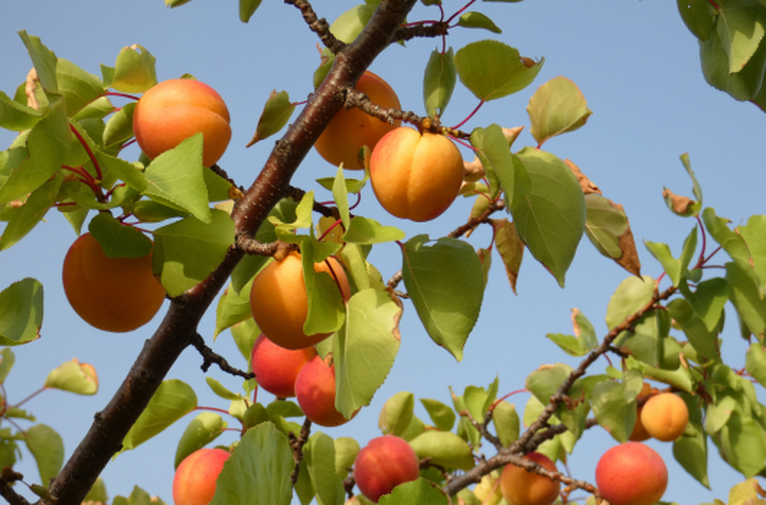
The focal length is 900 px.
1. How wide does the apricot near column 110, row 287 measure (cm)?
About 4.6cm
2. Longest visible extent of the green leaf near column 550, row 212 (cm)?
About 6.2cm
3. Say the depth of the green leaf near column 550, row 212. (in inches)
About 16.2in
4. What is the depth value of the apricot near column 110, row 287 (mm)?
About 391mm
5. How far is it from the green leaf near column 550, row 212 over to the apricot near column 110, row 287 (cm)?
About 20.0cm
